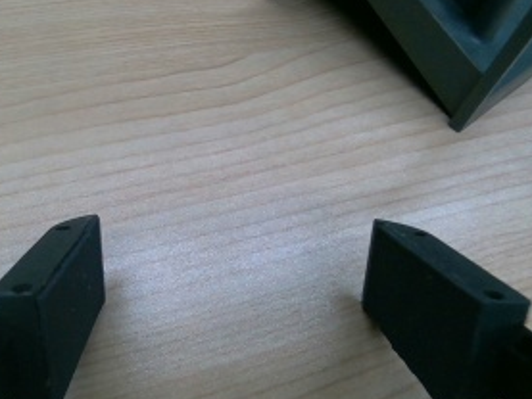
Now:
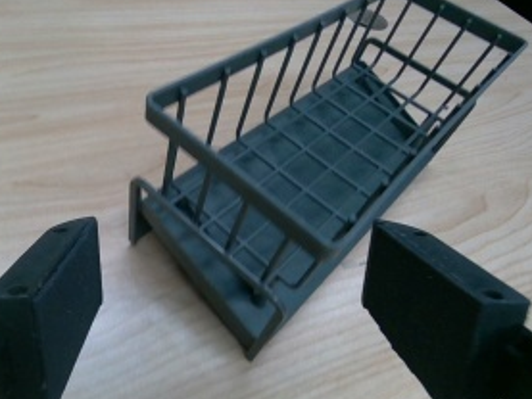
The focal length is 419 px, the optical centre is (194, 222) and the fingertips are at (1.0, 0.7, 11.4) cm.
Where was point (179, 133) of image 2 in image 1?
out of view
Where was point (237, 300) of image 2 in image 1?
[454, 26]
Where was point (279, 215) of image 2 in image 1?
out of view
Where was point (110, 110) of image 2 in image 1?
out of view
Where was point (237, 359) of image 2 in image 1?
[436, 128]
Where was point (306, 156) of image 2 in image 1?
out of view
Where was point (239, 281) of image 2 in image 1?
[453, 1]
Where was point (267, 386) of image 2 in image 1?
[490, 164]
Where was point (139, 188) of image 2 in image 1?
out of view
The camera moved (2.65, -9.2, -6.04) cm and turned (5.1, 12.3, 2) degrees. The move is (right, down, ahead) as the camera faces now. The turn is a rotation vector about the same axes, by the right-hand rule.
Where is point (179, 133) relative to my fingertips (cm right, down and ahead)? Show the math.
In image 1: out of view, so can't triangulate
Estimated depth: about 17.1 cm
Right of the camera = (x - centre x) * depth / focal length = (179 - 194) * 17.1 / 419 = -0.6 cm
Down from the camera = (y - centre y) * depth / focal length = (133 - 222) * 17.1 / 419 = -3.6 cm
From the fingertips = (right, down, depth) - fingertips = (-0.6, -3.6, 17.1) - (1.0, 0.7, 11.4) = (-1.6, -4.3, 5.7) cm
Is that point where the fingertips would close? no
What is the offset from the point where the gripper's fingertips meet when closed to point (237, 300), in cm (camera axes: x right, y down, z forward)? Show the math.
In image 1: (454, 26)
Lens distortion: small
Without the rotation = (454, 26) rotated by (-5.1, -12.3, -2) degrees = (331, 80)
Parallax in y = 80 - 300 = -220 px
Pixels from centre = 80 - 222 = -142 px
Depth = (focal length * move down - pixels from centre * move ahead) / parallax = (419 * (-9.2) - (-142) * (-6.04)) / (-220) = (-3854.8 - 857.68) / (-220) = -4712.48 / (-220) = 21.4 cm
Right of the camera = (x - centre x) * depth / focal length = (237 - 194) * 21.4 / 419 = 2.2 cm
Down from the camera = (y - centre y) * depth / focal length = (300 - 222) * 21.4 / 419 = 4.0 cm
From the fingertips = (right, down, depth) - fingertips = (2.2, 4.0, 21.4) - (1.0, 0.7, 11.4) = (1.2, 3.3, 10.0) cm
Is that point where the fingertips would close? no
